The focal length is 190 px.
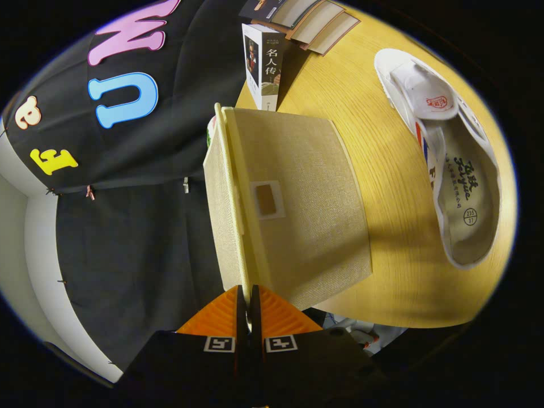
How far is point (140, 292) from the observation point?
31.89 inches

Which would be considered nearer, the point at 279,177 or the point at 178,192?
the point at 279,177

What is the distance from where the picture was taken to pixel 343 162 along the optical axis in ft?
0.801

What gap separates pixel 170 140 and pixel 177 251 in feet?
2.406

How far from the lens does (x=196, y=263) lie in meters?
0.990

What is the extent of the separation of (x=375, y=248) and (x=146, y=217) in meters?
1.175

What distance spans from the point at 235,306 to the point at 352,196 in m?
0.208

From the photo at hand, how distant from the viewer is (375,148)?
22.1 cm

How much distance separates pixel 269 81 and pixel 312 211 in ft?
0.994

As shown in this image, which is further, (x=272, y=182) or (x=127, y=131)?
(x=127, y=131)

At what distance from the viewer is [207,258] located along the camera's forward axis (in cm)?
101.9

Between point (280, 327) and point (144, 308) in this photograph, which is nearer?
point (280, 327)

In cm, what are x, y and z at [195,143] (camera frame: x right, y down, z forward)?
(-39.1, -36.8, 86.6)

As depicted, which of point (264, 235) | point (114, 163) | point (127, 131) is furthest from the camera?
point (114, 163)

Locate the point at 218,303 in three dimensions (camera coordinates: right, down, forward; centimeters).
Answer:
(-3.4, 7.7, 10.5)

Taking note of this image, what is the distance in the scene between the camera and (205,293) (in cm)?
95.3

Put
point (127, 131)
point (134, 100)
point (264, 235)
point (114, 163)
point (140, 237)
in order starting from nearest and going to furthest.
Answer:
point (264, 235)
point (134, 100)
point (127, 131)
point (114, 163)
point (140, 237)

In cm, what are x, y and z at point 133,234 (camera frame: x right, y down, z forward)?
(-85.1, 21.0, 90.5)

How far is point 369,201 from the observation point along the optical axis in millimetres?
250

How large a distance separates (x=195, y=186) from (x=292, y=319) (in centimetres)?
114.1

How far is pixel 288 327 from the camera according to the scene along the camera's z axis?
80mm

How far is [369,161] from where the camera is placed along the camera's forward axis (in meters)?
0.236

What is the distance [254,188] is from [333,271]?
14.2cm
